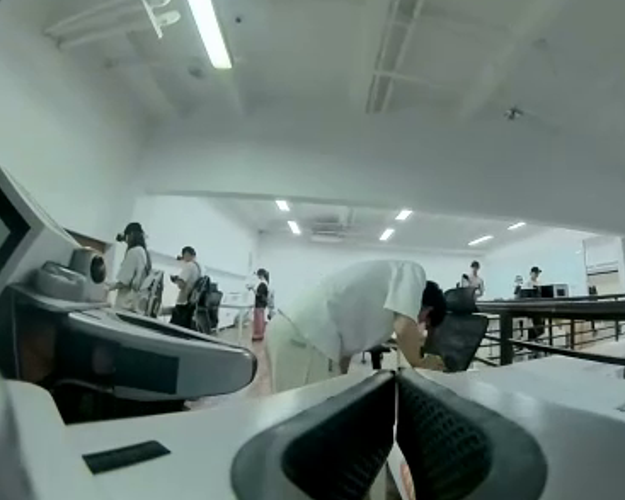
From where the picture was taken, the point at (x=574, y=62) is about 145.2cm away.
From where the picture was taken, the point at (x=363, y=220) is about 464.7cm away.
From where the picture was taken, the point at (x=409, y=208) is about 292.7cm away.
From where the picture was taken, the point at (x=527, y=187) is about 269.4cm away.
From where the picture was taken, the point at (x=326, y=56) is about 244.0cm away.
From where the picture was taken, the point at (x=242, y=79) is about 291.1cm away.
